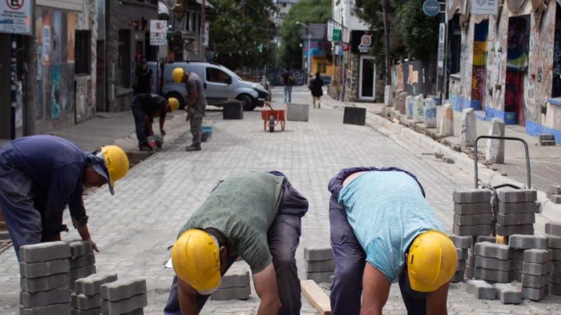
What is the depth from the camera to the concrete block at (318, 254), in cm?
715.2
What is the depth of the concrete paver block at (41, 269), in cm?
516.4
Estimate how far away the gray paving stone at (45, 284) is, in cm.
520.3
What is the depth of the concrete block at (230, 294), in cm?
669.9
